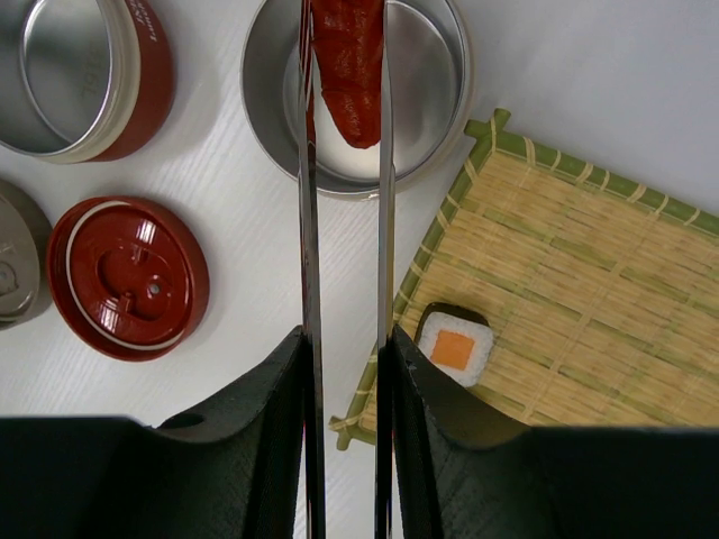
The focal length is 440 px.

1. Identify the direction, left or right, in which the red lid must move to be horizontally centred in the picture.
right
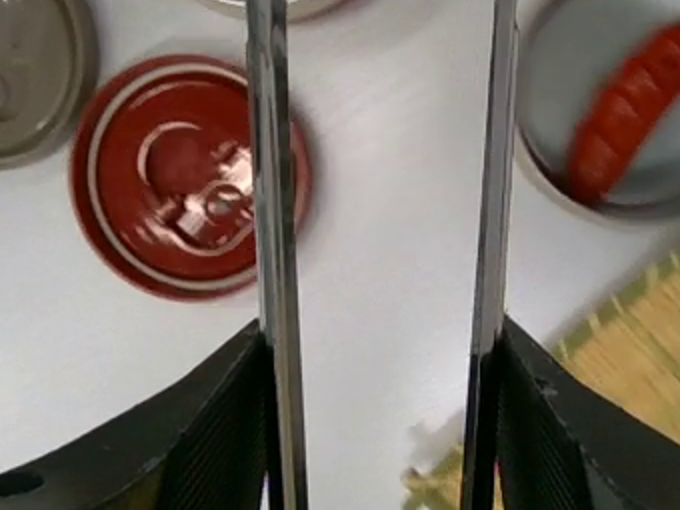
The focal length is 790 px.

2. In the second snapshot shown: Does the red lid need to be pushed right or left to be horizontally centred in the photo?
right
